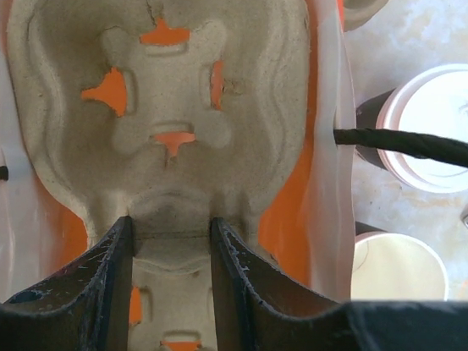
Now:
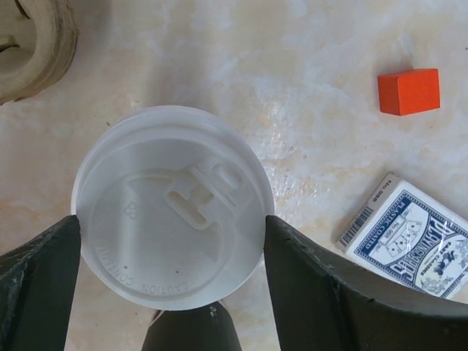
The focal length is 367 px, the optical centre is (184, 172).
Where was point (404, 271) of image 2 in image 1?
out of view
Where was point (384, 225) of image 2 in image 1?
out of view
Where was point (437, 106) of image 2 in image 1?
out of view
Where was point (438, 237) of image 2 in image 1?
out of view
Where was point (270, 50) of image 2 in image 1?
hidden
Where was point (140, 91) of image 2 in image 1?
[370, 64]
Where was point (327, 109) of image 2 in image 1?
out of view
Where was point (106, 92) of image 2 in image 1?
[347, 56]
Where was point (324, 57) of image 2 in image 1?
out of view
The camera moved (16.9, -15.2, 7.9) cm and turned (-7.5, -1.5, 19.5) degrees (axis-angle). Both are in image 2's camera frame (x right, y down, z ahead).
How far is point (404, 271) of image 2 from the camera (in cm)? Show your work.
Match in image 1: out of view, so can't triangulate
Estimated depth ≈ 26.2 cm
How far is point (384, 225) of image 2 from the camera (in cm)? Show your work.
Match in image 1: out of view, so can't triangulate
Estimated depth ≈ 25.4 cm
